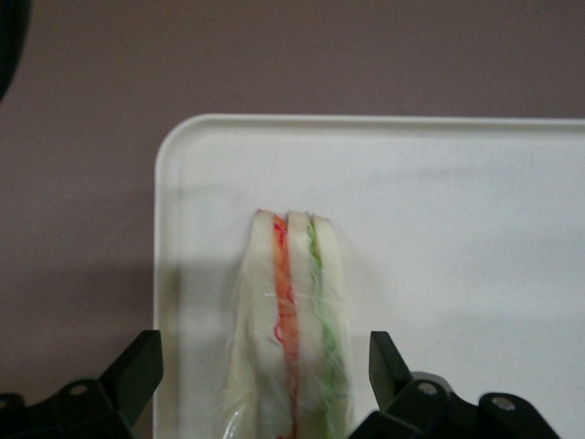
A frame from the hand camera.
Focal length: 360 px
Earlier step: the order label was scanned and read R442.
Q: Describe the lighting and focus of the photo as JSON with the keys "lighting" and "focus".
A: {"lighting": "dim", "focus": "slightly soft"}
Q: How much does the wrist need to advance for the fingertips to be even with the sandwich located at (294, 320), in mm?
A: 13 millimeters
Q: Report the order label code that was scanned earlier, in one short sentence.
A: The scanned order label read R442.
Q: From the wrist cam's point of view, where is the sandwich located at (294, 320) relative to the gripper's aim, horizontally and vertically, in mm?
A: right: 12 millimeters and up: 2 millimeters
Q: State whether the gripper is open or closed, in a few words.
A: The gripper is open.
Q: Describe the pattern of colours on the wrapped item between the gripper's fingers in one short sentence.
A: It has lengthwise stripes of pale cream, orange-red and green.
